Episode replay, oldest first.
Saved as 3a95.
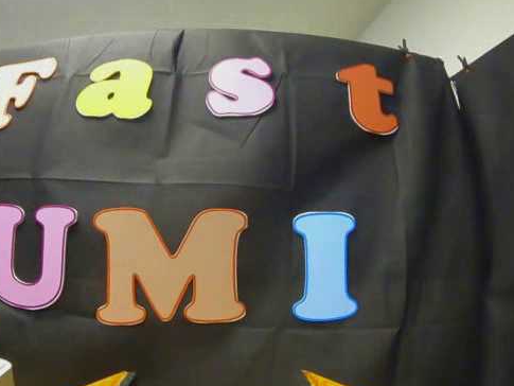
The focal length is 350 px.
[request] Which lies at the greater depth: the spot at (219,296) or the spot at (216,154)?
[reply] the spot at (216,154)
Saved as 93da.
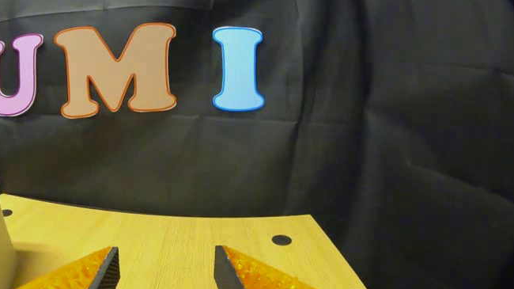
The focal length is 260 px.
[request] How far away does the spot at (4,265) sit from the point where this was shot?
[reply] 0.253 m
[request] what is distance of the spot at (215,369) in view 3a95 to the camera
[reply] 0.676 m
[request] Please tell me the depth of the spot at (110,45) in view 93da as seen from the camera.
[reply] 0.616 m
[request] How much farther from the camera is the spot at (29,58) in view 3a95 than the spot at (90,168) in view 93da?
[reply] 0.281 m
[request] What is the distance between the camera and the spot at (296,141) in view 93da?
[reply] 0.836 m
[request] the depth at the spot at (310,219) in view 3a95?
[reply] 0.800 m
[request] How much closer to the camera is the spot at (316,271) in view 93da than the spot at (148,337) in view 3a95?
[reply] 0.143 m
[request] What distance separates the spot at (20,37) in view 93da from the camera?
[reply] 0.500 m
